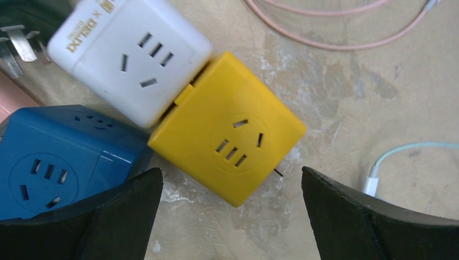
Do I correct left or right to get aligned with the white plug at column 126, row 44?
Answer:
Left
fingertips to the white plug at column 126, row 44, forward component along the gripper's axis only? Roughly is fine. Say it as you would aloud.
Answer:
Two centimetres
